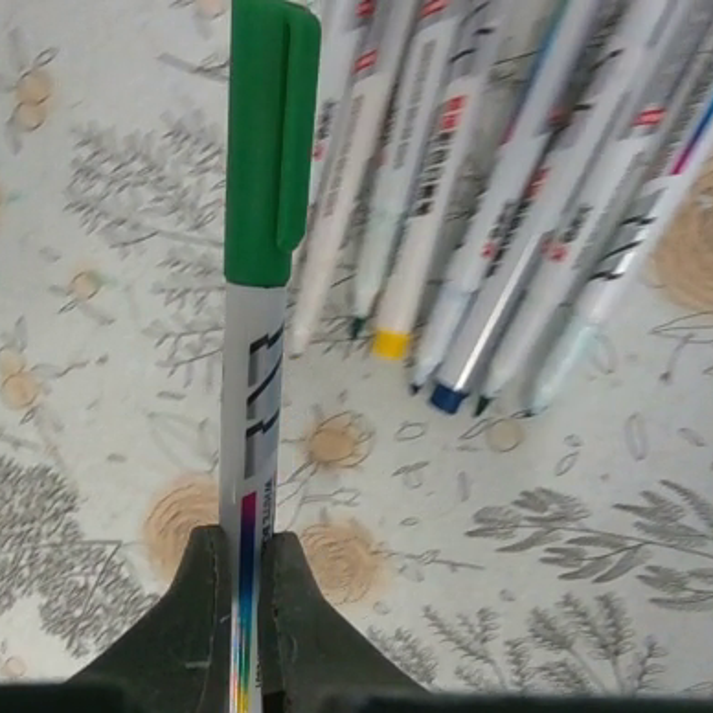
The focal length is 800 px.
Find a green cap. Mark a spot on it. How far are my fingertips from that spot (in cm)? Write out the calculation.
Where the fingertips would meet: at (251, 548), depth ≈ 14.9 cm
Green cap: at (272, 90), depth ≈ 11.2 cm
Ahead = object depth − fingertip depth = 11.2 − 14.9 = -3.7 cm
Right of the fingertips ≈ 0.3 cm
Down from the fingertips ≈ -6.9 cm
Distance = √(ahead² + right² + down²) = √((-3.7)² + 0.3² + (-6.9)²) = 7.8 cm
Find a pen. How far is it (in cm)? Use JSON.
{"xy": [656, 203], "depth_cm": 19.1}
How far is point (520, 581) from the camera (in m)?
0.233
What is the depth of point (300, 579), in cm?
11.2
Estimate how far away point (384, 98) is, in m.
0.203
